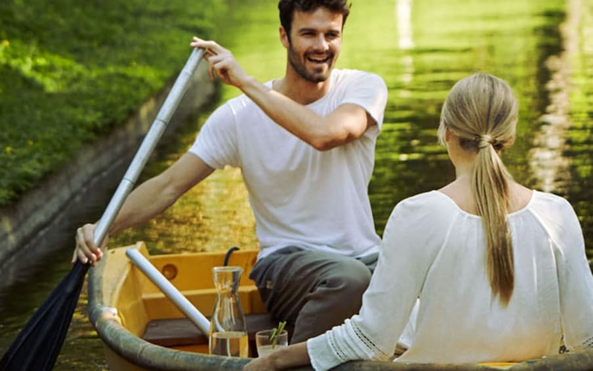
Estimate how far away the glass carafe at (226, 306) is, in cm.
733.2
